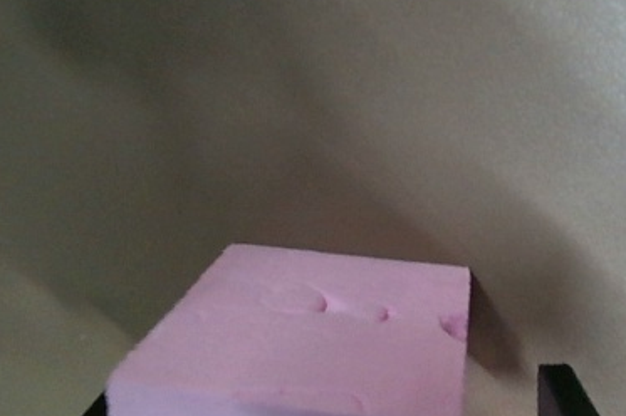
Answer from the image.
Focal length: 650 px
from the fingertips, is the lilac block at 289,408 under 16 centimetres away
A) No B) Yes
B

